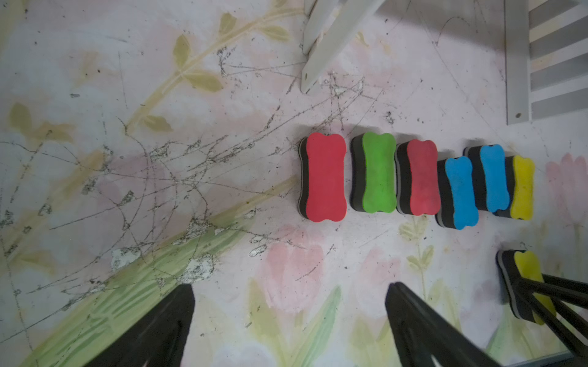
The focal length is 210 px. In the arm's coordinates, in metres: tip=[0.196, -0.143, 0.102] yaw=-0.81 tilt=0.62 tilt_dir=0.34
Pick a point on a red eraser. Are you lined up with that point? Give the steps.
Red eraser: at (323, 149)
Going straight down, the gripper lands at: (262, 249)
Gap right in the picture ~ 0.049 m
Gap up in the picture ~ 0.080 m
Picture right, in the arm's axes = (cos(yaw), sin(yaw)) = (cos(-0.81), sin(-0.81)) = (0.689, -0.724)
Picture up, in the arm's axes = (-sin(yaw), cos(yaw)) = (0.724, 0.689)
Move = gap right * picture right + gap up * picture up = 0.049 * (0.689, -0.724) + 0.080 * (0.724, 0.689) = (0.092, 0.020) m
New position = tip + move = (0.196, -0.143) + (0.092, 0.020) = (0.288, -0.123) m
Length of the move = sqrt(0.092**2 + 0.020**2) = 0.094 m
Lined up (within 0.02 m)? 0.094 >= 0.02, so no
